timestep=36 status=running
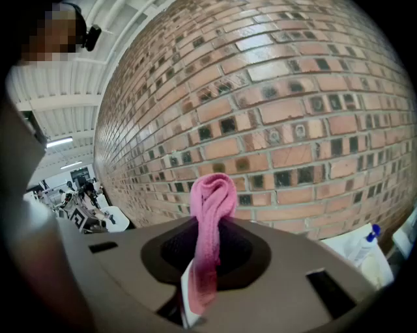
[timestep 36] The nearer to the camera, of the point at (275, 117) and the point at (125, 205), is the point at (275, 117).
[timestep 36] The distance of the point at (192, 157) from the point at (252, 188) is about 9 inches.
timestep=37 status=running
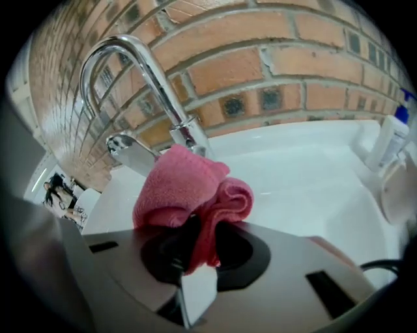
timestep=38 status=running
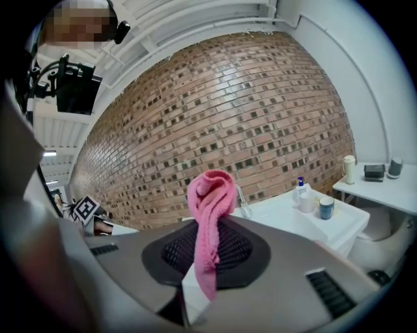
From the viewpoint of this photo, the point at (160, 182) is 31 inches away.
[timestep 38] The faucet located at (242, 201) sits 23 inches from the camera.
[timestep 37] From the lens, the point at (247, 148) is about 7 inches away.
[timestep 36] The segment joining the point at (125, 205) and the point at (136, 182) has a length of 44 inches.
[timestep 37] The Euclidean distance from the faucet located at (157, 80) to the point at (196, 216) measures 6 inches.
